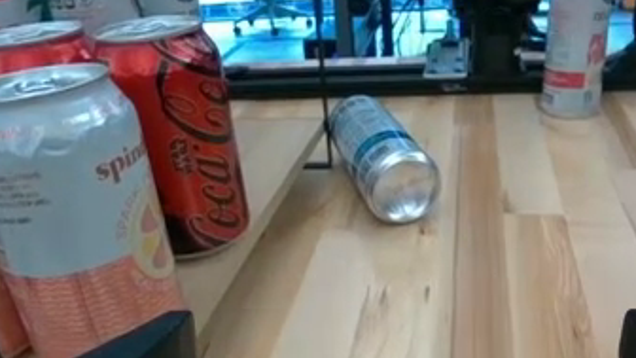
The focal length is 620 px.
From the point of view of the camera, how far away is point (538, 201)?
0.482 meters

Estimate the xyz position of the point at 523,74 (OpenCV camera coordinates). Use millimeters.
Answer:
(240, -121, 714)

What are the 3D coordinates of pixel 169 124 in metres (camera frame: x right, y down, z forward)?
(-0.075, -0.027, 0.320)

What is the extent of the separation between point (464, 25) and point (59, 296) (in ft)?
1.932

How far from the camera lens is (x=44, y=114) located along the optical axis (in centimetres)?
22.9

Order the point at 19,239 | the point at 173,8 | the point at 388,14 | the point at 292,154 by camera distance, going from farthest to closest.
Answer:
1. the point at 388,14
2. the point at 292,154
3. the point at 173,8
4. the point at 19,239

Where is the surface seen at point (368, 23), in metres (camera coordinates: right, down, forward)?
(0.217, -0.654, 2.660)

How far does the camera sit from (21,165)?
225mm

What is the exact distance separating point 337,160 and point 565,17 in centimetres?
26.7

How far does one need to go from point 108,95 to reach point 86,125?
0.020m

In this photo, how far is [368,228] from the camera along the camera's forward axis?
0.470 metres

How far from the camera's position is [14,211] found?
233 mm

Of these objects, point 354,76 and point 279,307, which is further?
point 354,76

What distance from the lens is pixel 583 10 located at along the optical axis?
598 millimetres

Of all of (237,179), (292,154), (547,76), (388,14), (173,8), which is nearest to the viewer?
(237,179)

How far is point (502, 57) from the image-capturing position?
2.336 feet

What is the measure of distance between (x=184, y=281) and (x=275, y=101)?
1.532 ft

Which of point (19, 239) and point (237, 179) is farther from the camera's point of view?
point (237, 179)

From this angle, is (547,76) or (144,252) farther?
(547,76)

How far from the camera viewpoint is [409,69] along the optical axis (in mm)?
773

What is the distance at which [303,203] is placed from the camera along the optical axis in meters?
0.518

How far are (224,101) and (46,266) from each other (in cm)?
13.9
